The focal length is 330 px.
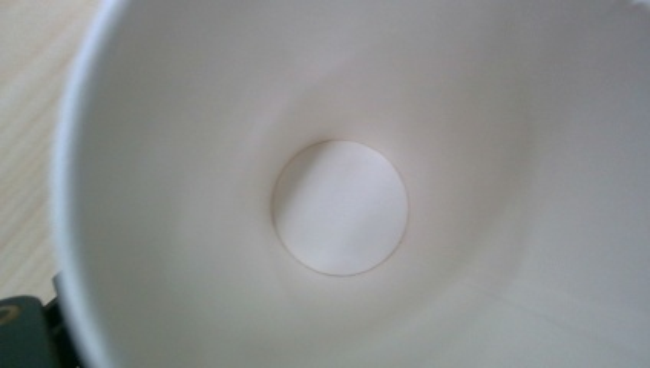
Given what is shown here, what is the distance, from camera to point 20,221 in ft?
0.467

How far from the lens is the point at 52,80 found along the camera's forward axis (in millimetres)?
152

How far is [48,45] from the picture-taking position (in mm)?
154

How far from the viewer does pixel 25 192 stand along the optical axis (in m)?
0.144

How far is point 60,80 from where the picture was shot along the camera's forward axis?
0.152 meters

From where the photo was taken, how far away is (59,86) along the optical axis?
15.1 centimetres
